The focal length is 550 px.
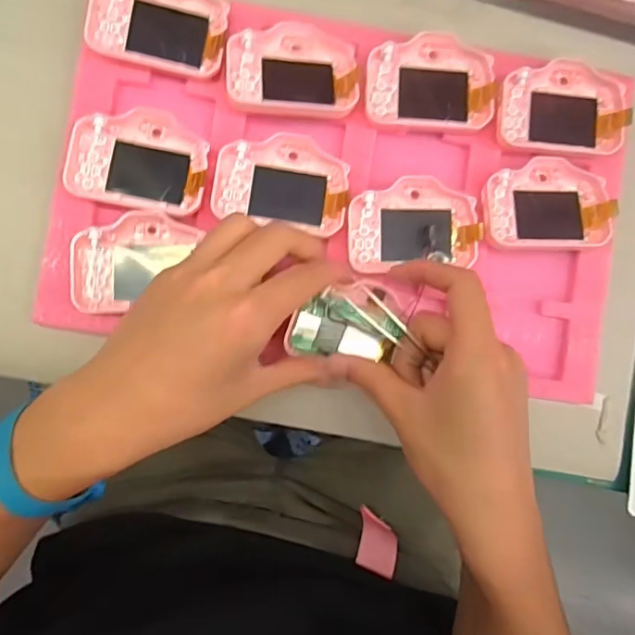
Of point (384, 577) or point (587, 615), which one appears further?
point (587, 615)

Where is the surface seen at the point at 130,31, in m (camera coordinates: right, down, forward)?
(-0.119, -0.182, 0.349)

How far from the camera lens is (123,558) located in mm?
415

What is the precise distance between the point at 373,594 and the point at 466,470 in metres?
0.191

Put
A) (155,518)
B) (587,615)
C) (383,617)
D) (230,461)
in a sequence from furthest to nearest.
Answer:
(587,615) > (230,461) > (155,518) > (383,617)

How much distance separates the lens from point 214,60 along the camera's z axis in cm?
35.7

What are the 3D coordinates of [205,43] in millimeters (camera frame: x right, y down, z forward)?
(-72, -178, 356)

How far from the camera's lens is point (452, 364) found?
0.292 meters

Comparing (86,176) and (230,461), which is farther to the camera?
(230,461)

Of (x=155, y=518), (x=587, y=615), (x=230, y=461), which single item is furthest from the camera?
(x=587, y=615)

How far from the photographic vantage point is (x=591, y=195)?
370 millimetres

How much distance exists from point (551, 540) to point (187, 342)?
1155mm

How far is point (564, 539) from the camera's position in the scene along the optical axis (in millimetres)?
1151

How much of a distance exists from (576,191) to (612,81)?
7.4cm

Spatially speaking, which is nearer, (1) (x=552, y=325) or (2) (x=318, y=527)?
(1) (x=552, y=325)

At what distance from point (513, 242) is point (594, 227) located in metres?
0.057

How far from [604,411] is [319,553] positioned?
244 mm

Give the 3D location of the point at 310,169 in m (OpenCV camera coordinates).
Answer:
(-0.005, -0.096, 0.356)

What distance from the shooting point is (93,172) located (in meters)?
0.343

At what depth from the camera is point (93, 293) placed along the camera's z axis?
0.345 m

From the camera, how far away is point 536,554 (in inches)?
12.28

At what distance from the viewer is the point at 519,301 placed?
0.376m

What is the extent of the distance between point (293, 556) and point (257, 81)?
0.351 meters
